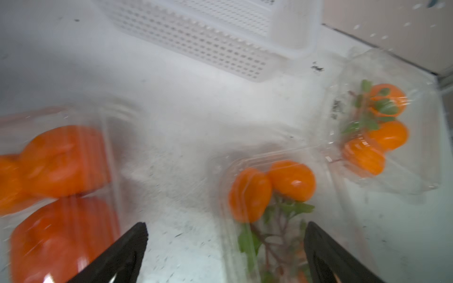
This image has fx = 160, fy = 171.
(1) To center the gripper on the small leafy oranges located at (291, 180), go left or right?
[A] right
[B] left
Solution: [A]
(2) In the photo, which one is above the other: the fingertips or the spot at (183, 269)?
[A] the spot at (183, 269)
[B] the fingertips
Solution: [B]
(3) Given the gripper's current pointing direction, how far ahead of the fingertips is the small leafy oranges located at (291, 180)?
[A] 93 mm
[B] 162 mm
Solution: [A]
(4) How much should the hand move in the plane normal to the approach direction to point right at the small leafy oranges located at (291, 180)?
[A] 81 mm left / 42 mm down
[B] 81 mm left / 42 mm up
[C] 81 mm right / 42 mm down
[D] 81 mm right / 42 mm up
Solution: [C]
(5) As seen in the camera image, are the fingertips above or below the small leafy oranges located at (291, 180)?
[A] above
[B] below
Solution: [B]
